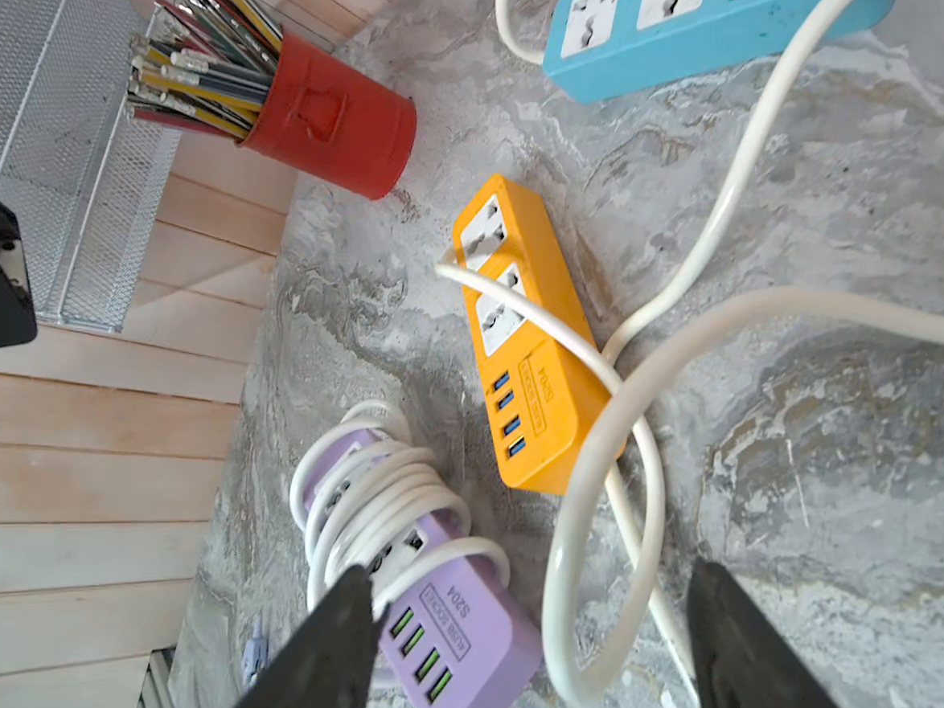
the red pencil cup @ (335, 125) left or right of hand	left
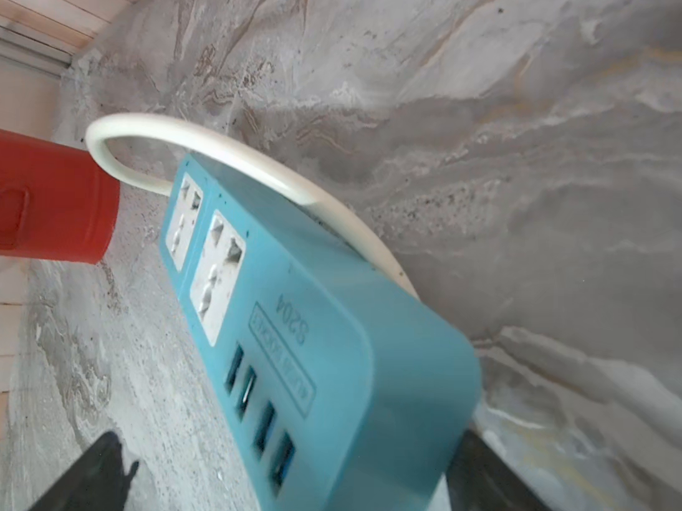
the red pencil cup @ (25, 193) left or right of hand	left
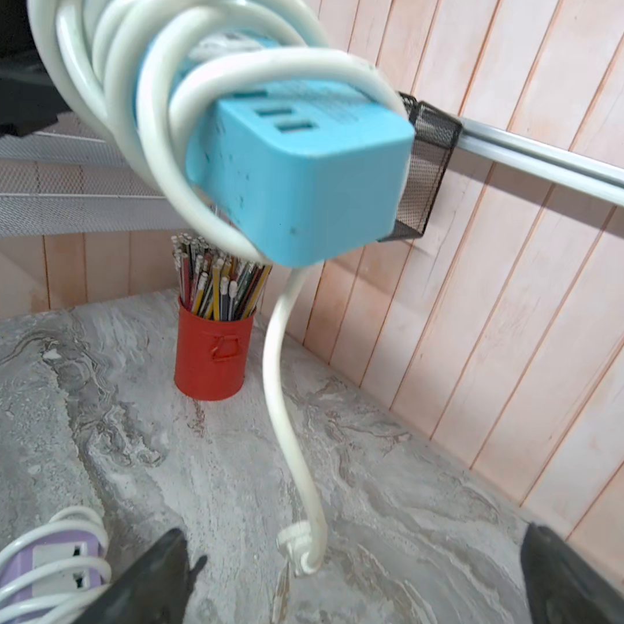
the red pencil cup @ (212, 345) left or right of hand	left
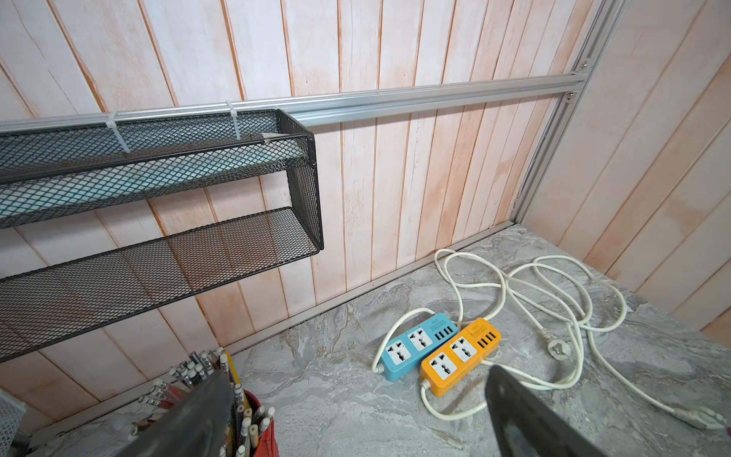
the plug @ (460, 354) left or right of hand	right
